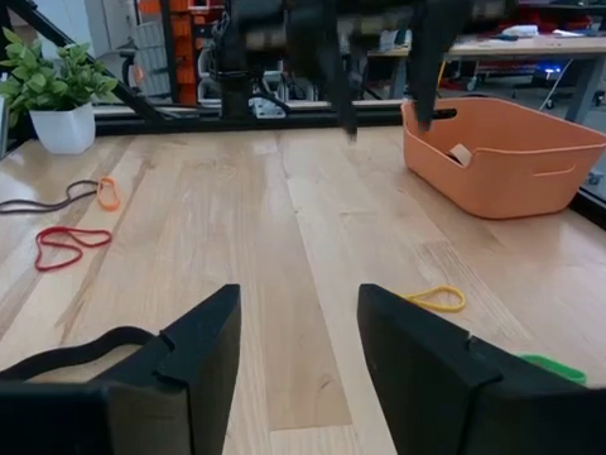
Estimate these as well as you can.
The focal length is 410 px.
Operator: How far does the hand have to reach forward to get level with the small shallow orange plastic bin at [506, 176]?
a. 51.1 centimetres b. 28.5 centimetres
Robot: b
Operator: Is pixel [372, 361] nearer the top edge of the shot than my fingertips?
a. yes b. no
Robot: b
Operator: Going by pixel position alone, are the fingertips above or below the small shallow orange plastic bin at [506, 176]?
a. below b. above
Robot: a
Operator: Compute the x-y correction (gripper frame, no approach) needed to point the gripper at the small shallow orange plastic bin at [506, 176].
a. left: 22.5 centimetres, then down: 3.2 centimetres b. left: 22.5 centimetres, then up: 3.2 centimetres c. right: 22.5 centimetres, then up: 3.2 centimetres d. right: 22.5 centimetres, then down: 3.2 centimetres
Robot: d
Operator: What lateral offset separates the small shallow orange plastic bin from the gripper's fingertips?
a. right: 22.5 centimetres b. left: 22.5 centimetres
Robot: a
